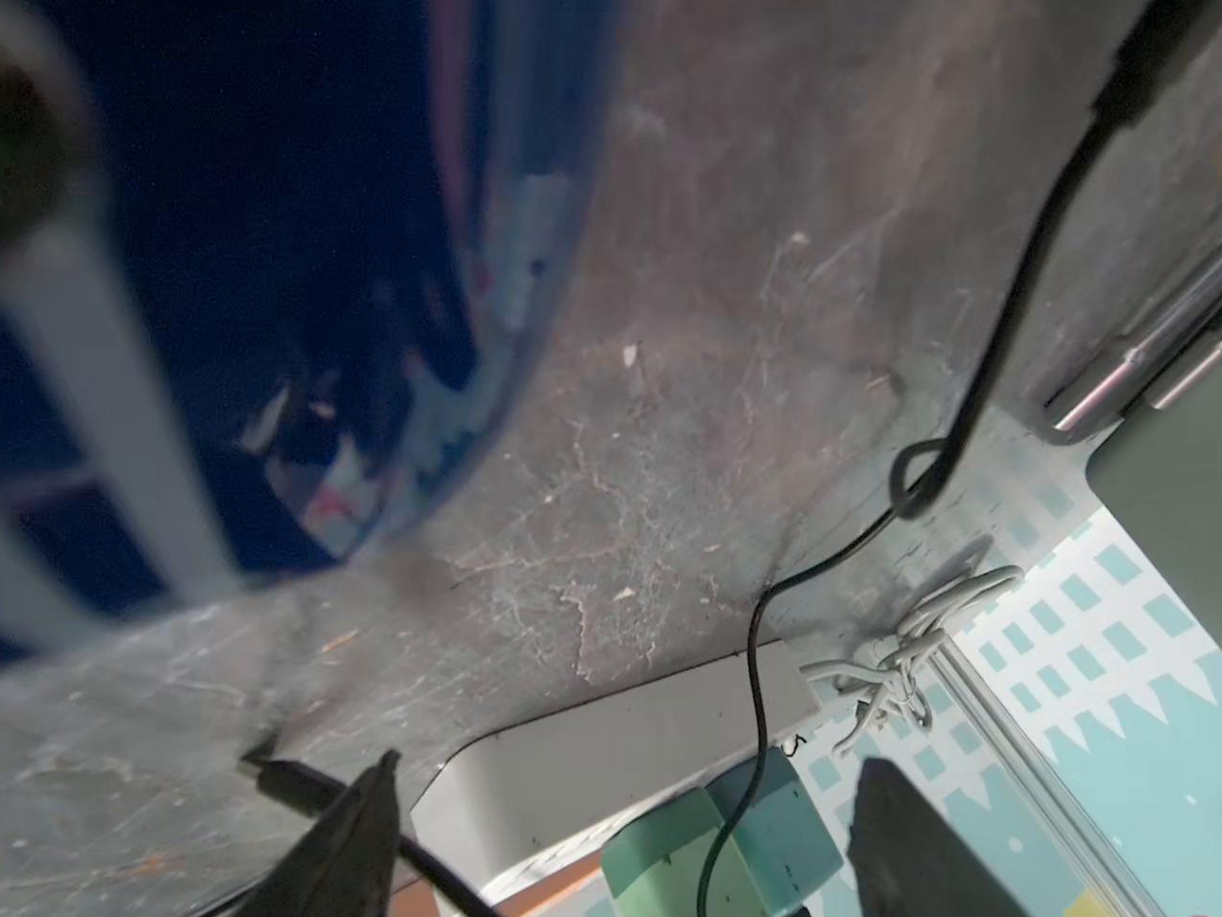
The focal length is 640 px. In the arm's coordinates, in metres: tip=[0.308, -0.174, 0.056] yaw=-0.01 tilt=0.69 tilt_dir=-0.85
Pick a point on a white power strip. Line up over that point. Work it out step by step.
White power strip: at (544, 786)
Spot straight below the gripper: (511, 572)
Gap right in the image ≈ -0.010 m (as if seen from straight overhead; perspective puts the point's pixel right of the landing spot)
Gap up in the image ≈ -0.085 m
Image right, in the arm's axes = (cos(yaw), sin(yaw)) = (cos(-0.01), sin(-0.01)) = (1.000, -0.010)
Image up, in the arm's axes = (-sin(yaw), cos(yaw)) = (0.010, 1.000)
Move = gap right · image right + gap up · image up = -0.010 · (1.000, -0.010) + (-0.085) · (0.010, 1.000) = (-0.011, -0.085) m
New position = tip + move = (0.308, -0.174) + (-0.011, -0.085) = (0.297, -0.259) m
Distance to move = √((-0.011)² + (-0.085)²) = 0.086 m
Lined up before moving (within 0.02 m)? 0.086 ≥ 0.02, so no
